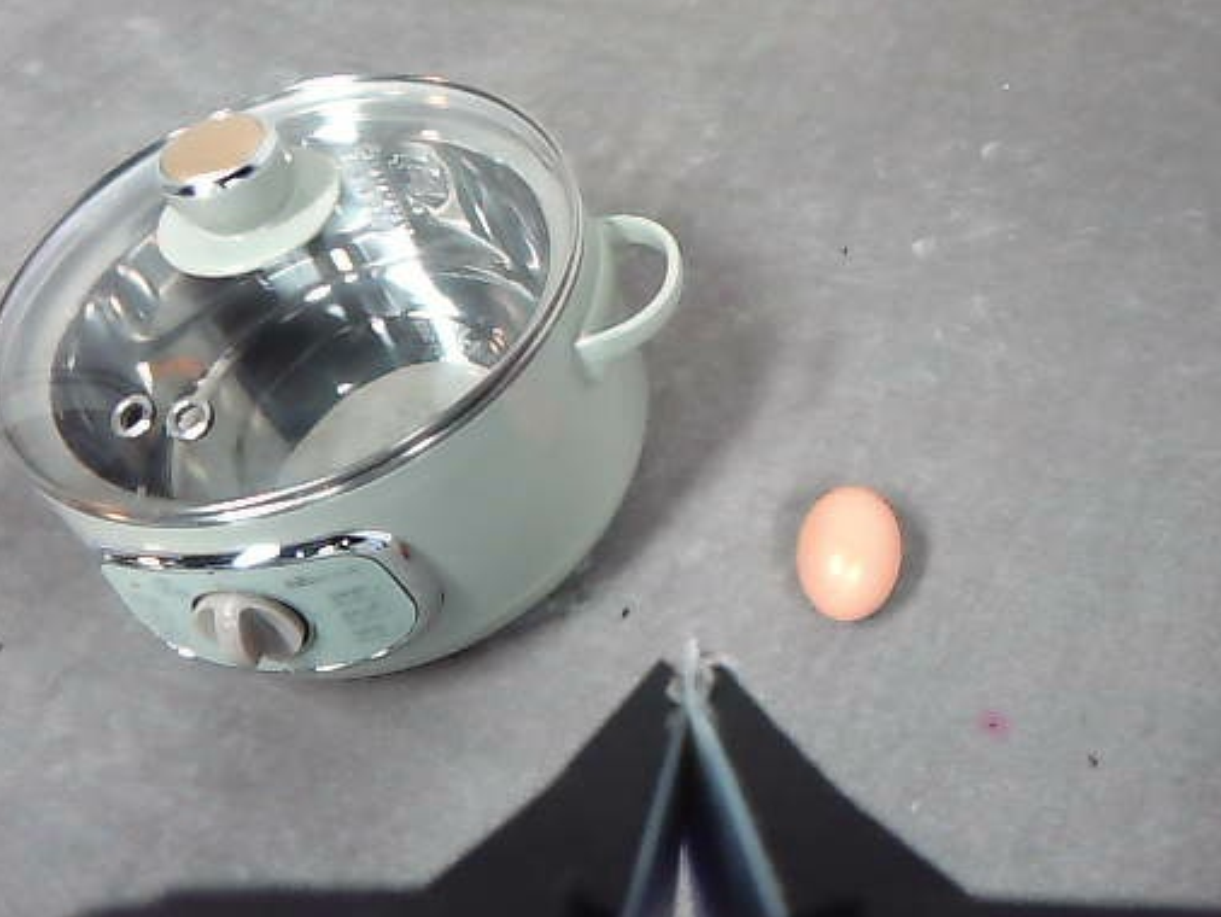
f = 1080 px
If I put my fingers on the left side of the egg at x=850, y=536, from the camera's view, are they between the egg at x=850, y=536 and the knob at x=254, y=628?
yes
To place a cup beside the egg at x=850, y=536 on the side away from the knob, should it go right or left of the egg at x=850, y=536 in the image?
right
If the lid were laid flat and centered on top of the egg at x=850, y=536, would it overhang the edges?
yes
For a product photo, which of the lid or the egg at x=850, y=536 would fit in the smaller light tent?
the egg
